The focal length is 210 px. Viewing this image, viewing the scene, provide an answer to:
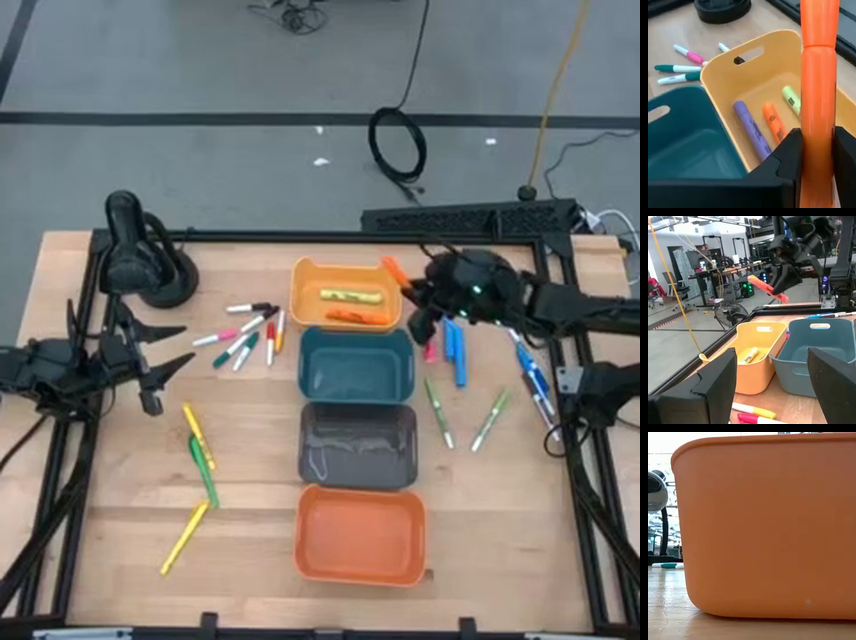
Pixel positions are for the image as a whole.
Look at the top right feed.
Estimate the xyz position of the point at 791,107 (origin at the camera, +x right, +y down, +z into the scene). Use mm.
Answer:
(58, 6, 303)

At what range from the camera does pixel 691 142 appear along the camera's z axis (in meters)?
0.311

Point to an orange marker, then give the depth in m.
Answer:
(816, 73), 0.087 m

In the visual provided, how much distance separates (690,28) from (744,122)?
1.033 ft

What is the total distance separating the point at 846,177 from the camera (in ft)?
0.230

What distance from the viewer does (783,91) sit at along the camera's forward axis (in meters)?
0.311

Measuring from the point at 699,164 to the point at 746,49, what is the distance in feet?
0.540

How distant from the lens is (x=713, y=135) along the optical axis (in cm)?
30.9

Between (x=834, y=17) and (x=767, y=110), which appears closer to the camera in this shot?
(x=834, y=17)

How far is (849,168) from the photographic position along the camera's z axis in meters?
0.067

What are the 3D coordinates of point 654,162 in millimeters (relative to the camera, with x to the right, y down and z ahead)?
(-125, 77, 307)

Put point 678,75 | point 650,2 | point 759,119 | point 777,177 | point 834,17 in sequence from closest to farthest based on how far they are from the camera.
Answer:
point 777,177
point 834,17
point 759,119
point 678,75
point 650,2

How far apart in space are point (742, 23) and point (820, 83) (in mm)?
424

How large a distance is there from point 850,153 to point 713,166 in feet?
0.777

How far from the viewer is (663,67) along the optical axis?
417 millimetres

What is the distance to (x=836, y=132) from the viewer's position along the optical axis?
89mm

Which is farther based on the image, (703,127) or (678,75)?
(678,75)

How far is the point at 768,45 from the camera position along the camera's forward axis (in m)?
0.300
